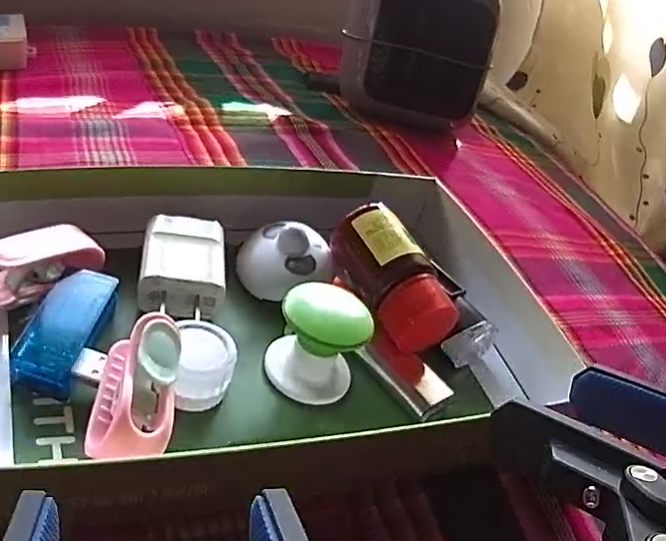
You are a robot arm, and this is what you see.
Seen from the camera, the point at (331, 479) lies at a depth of 0.184 m.
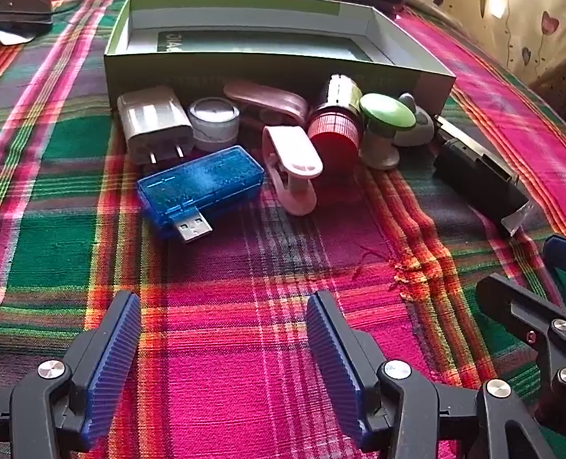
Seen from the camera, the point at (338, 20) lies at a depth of 0.322 m.
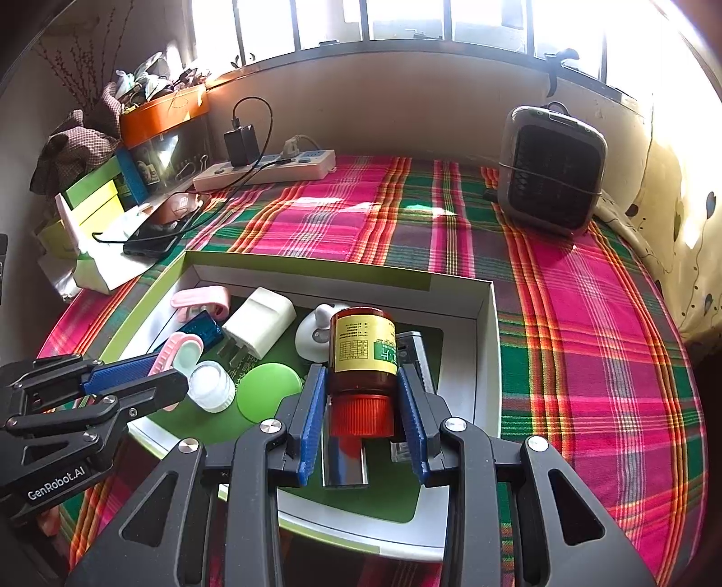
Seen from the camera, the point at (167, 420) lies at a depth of 0.137 m.
